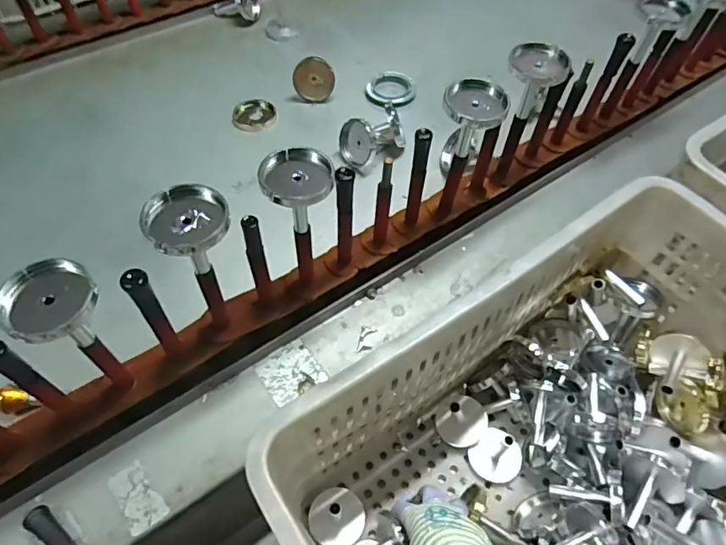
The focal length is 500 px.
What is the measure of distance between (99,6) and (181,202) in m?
0.657

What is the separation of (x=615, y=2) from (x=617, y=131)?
29.6 cm

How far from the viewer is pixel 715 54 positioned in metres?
0.800

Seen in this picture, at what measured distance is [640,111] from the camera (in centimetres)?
74.7

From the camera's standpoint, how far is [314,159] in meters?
0.433

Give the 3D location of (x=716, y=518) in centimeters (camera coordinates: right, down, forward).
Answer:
(36.0, 25.0, 50.7)

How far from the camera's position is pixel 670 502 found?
535 millimetres

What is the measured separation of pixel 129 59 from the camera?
2.726ft

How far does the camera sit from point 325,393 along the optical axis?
39.9 cm

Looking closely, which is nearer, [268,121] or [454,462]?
[454,462]

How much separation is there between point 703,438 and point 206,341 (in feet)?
1.816

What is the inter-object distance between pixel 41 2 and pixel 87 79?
0.646 feet

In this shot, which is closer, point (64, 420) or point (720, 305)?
point (64, 420)

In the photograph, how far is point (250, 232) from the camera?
17.42 inches

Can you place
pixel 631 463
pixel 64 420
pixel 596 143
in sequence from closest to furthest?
pixel 64 420 → pixel 631 463 → pixel 596 143

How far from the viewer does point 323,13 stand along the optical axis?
35.74 inches

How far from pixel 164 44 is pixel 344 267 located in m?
0.580

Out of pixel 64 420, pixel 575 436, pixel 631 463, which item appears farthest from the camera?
pixel 575 436

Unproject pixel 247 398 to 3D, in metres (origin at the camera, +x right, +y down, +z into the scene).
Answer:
(-0.119, 0.129, 0.512)

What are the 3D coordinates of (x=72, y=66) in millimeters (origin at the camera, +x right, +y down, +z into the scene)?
(-477, -338, 818)

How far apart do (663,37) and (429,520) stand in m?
0.668

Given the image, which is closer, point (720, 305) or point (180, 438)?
point (180, 438)

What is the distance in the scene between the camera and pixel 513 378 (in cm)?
64.9
